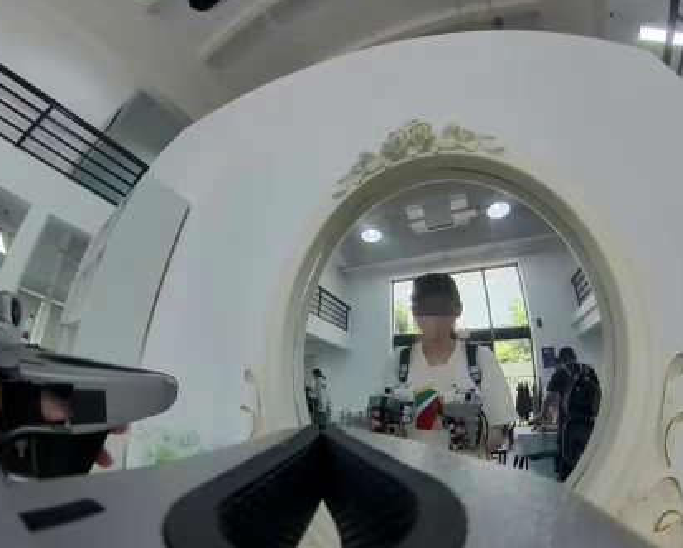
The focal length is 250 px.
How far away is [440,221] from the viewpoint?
40.0cm

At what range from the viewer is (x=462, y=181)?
0.41 m

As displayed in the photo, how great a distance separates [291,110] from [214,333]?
863 mm

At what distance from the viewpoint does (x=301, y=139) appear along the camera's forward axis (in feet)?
2.30

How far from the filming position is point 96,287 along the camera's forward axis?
62.7cm

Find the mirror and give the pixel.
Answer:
(452, 320)

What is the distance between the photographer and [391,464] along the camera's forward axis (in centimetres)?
6.6

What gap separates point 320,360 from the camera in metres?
0.38

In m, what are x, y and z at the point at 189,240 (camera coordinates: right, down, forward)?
(-0.569, -0.137, 0.847)

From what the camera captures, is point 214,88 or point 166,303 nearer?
point 166,303

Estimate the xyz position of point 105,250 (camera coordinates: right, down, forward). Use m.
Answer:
(-0.834, -0.109, 0.678)

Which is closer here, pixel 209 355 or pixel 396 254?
pixel 396 254

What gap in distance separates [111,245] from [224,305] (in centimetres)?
60.6

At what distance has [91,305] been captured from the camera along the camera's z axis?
1.964ft

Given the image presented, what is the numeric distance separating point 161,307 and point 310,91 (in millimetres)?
998

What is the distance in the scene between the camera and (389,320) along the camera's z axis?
0.37m

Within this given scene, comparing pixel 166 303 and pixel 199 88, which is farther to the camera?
pixel 199 88

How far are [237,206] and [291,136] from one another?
0.28 m
